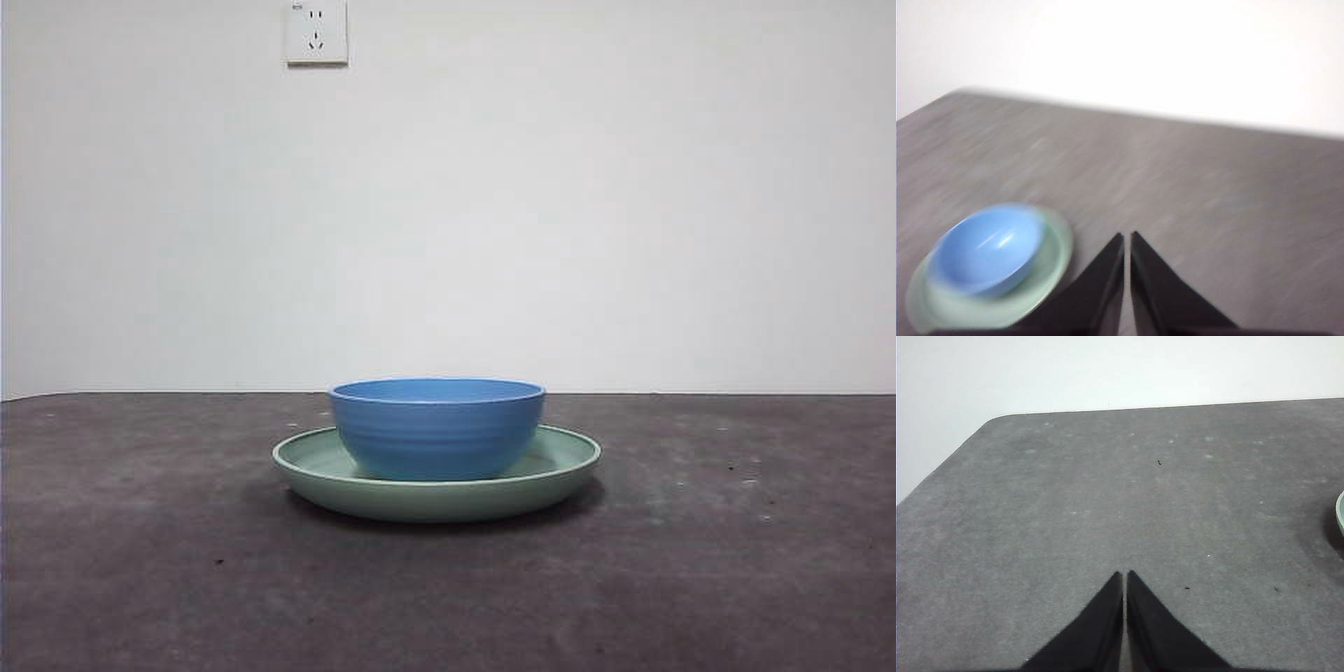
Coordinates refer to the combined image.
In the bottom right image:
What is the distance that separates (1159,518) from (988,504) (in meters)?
0.210

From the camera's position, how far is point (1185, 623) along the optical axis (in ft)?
0.789

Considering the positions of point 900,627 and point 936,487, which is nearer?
point 900,627

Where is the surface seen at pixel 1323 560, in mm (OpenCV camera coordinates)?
(179, 51, 288)

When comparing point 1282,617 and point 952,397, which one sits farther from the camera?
point 952,397

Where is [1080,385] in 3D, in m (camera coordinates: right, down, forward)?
(-0.093, -0.249, 0.665)

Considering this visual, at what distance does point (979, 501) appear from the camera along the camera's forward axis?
0.399 meters

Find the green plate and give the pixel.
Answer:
[1339, 511]

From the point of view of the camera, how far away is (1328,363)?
65.8cm

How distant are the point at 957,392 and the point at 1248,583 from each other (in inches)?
26.30

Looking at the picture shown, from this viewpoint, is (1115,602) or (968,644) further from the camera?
(968,644)

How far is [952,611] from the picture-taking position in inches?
10.20

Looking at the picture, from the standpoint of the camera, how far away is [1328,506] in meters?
0.359

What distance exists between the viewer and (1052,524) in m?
0.354

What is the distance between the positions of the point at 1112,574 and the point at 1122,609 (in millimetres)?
178

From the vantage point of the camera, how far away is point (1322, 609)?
0.245 metres

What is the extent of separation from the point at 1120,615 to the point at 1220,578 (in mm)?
194

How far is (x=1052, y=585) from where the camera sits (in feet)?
0.911
